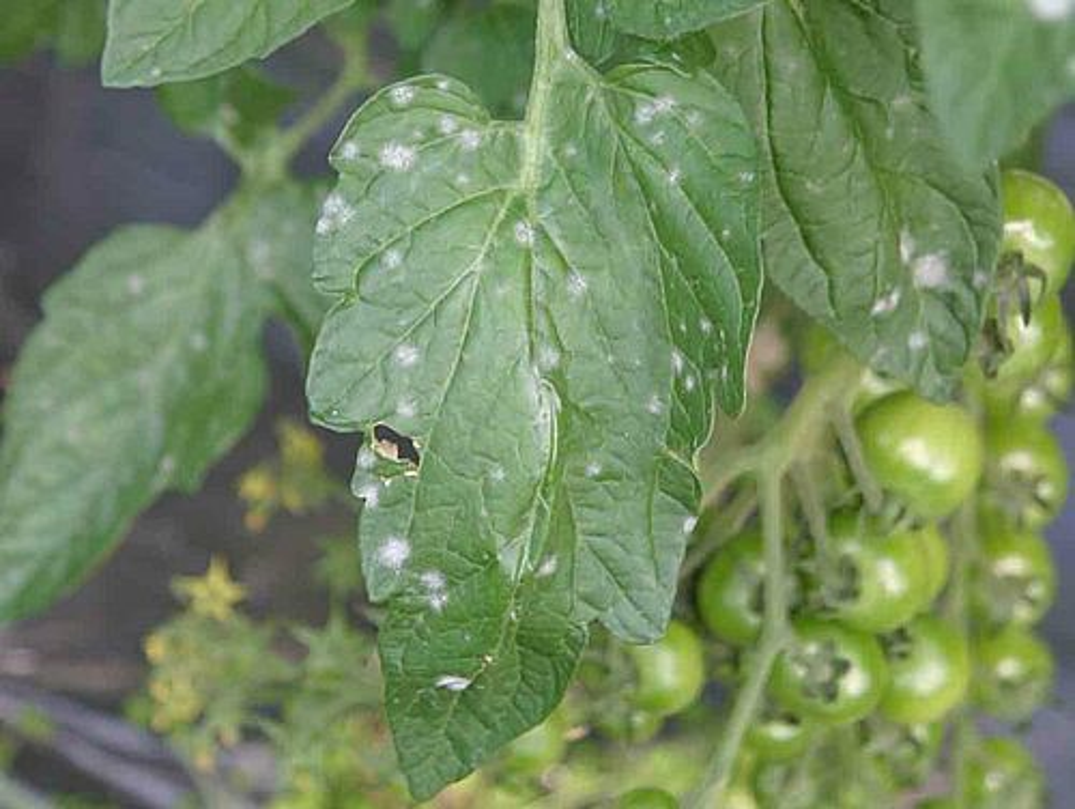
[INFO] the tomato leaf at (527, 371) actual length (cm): 12.7
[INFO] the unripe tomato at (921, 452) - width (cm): 2.7
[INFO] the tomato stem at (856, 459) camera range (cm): 47.1
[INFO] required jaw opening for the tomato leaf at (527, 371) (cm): 7.3
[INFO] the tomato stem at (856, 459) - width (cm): 0.3
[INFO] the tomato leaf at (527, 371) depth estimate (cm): 40.7
